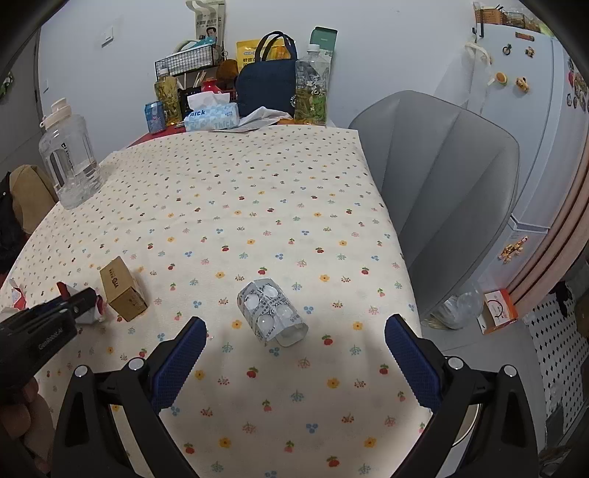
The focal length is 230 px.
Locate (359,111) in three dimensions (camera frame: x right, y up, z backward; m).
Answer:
(0.291, 0.626, -0.832)

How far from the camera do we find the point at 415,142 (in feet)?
1.53

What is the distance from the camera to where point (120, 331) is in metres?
0.14

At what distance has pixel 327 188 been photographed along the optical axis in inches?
11.43

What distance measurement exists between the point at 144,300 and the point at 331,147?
15.77 inches

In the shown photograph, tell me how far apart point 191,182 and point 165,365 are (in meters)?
0.30

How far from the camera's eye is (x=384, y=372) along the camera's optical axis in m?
0.13

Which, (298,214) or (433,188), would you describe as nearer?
(298,214)

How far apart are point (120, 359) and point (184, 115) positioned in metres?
0.87

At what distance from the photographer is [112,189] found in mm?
312

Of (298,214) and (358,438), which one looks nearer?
(358,438)

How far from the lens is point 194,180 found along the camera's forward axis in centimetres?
30.5

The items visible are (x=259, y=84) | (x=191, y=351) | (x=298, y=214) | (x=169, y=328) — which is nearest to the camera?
(x=191, y=351)

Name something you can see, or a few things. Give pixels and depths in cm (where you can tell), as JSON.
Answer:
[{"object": "silver blister pack", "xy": [271, 313], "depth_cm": 13.2}, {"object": "grey chair", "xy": [442, 191], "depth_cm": 43.1}, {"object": "brown carton", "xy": [121, 291], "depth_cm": 13.6}, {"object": "fridge", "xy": [533, 110]}]

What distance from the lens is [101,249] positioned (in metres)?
0.21

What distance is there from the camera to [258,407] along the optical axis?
116mm

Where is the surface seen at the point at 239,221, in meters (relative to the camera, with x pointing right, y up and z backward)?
(-0.060, 0.034, -0.241)

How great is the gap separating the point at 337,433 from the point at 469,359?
1121 millimetres
